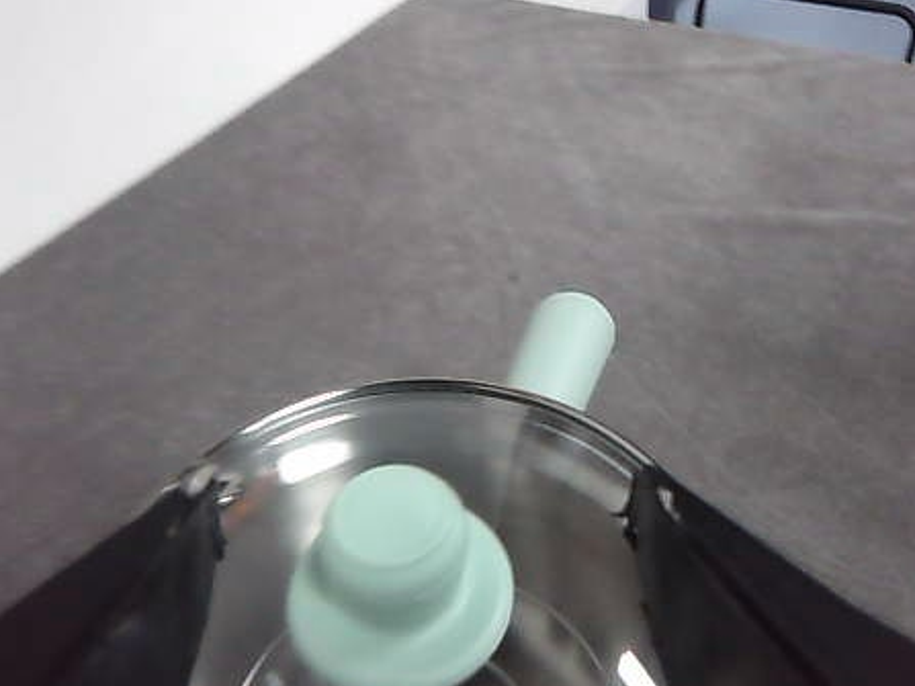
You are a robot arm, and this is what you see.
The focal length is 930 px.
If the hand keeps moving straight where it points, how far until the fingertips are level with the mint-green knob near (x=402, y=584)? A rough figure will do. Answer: about 48 mm
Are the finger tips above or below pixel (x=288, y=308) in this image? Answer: below
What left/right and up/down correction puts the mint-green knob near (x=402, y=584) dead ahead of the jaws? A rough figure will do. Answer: 6 mm to the left and 52 mm down
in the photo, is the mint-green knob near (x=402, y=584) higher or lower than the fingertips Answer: lower
